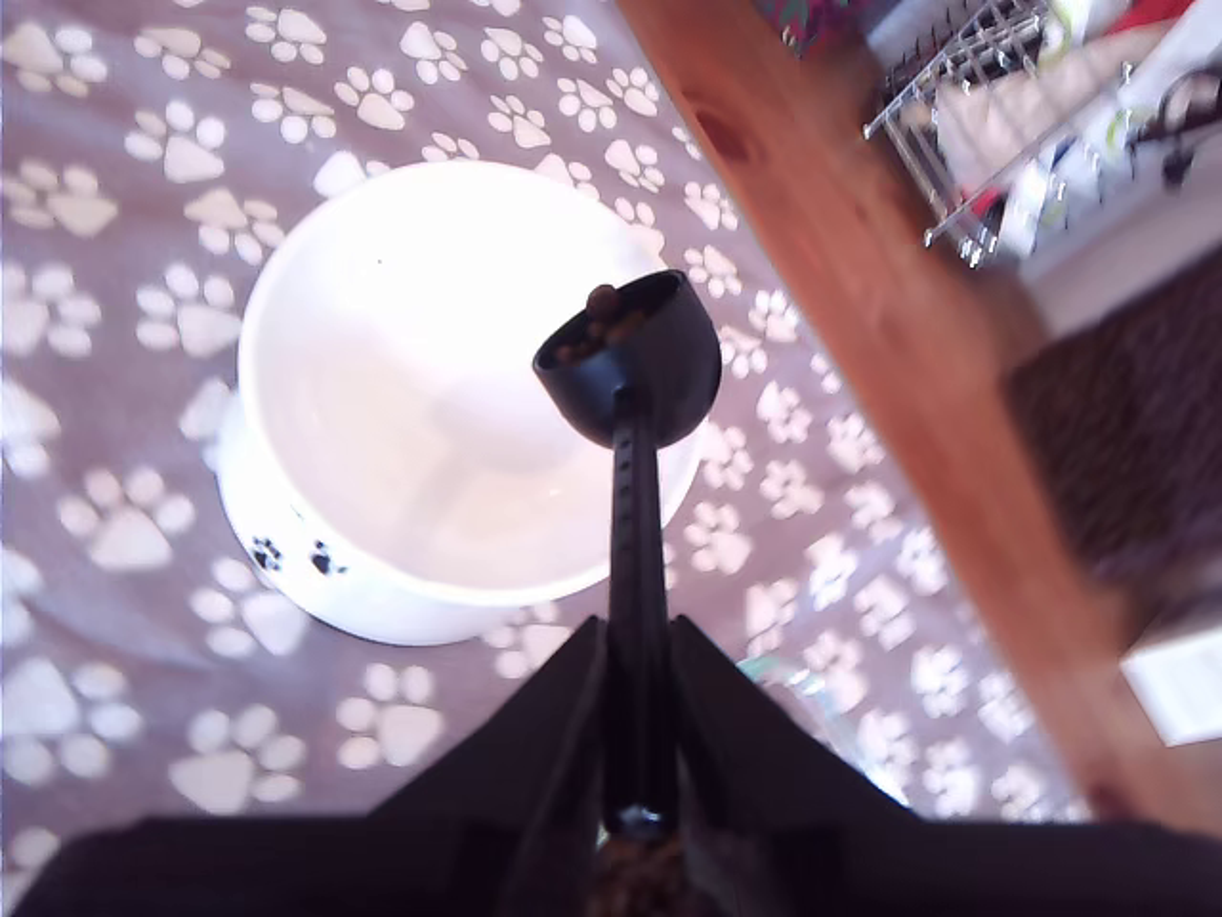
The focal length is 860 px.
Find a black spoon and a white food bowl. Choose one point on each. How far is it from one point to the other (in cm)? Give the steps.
Black spoon: pixel (631, 354), depth ≈ 19.4 cm
White food bowl: pixel (384, 381), depth ≈ 26.2 cm
Difference in the image plane ≈ 7.4 cm
Depth difference = 26.2 - 19.4 = 6.8 cm
Total distance = sqrt(difference in the image plane^2 + depth difference^2) = sqrt(7.4^2 + 6.8^2) = 10.0 cm
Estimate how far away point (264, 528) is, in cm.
25.0
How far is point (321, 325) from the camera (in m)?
0.248
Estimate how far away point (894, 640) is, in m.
0.388
